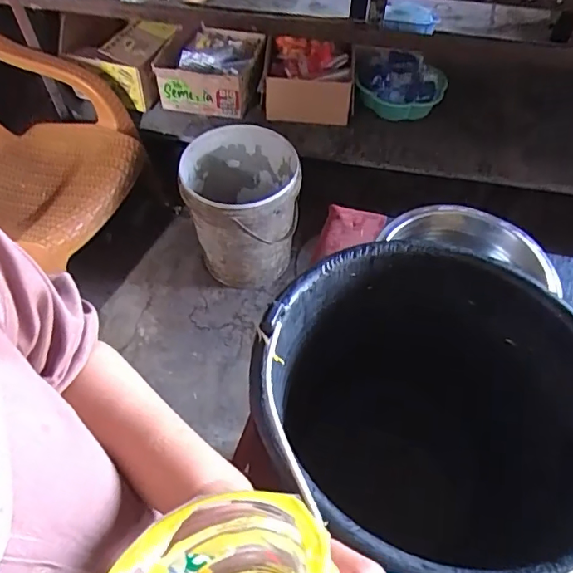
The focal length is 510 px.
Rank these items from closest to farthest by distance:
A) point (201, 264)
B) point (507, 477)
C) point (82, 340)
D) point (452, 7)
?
1. point (82, 340)
2. point (507, 477)
3. point (201, 264)
4. point (452, 7)

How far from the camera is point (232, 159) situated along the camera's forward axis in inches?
56.53

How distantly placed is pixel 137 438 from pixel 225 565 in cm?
13.0

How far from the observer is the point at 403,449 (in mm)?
553

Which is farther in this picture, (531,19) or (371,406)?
(531,19)

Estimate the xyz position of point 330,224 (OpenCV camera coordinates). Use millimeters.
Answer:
(66, -94, 778)

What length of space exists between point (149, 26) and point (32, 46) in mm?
316

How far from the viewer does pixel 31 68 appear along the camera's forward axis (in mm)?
1401

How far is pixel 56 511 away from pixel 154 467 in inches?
2.36

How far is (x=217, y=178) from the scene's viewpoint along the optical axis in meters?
1.504

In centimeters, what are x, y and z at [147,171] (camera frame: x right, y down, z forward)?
(-42.8, -35.4, 158.1)

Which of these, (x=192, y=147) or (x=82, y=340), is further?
(x=192, y=147)

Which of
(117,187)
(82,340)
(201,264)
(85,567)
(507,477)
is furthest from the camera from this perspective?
(201,264)

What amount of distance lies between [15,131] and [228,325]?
2.822ft

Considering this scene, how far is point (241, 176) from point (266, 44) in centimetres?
36.3

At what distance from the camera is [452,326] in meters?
0.490

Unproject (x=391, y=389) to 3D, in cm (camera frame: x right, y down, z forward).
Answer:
(11.0, 10.8, 53.6)

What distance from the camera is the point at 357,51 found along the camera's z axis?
144.3 centimetres

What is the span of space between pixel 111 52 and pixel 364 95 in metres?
0.697

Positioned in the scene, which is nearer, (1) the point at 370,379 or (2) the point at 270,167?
(1) the point at 370,379

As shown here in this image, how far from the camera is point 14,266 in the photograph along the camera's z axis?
28.9 cm

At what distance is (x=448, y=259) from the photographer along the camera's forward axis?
448 millimetres

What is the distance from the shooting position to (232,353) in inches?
54.85
